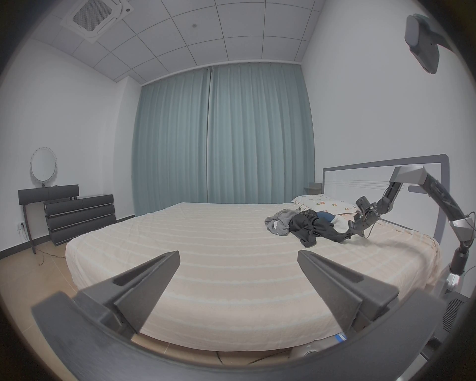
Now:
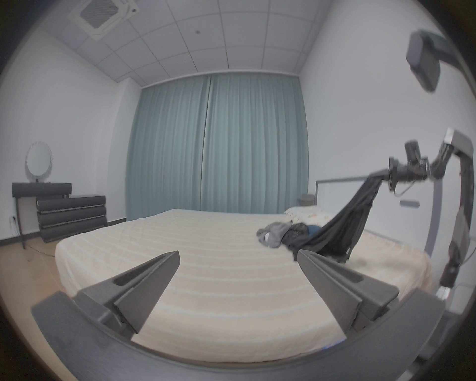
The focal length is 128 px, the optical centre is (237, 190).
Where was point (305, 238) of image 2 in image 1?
[313, 225]
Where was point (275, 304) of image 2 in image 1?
[286, 291]
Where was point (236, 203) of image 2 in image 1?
[243, 194]
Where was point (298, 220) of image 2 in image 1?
[306, 208]
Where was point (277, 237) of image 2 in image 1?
[286, 224]
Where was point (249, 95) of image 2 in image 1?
[251, 85]
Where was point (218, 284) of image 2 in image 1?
[228, 272]
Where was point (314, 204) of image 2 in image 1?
[322, 192]
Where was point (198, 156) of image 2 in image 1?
[202, 149]
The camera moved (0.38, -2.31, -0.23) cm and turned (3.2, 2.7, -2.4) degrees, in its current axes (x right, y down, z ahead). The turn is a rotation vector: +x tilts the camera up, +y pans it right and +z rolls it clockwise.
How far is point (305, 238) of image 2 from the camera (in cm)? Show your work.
Match in image 1: (313, 225)
Lens distortion: too large to triangulate
Depth by eye ~ 57.6 cm
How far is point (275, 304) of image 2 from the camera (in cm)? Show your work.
Match in image 1: (286, 291)
Lens distortion: too large to triangulate
Depth by eye ~ 28.7 cm
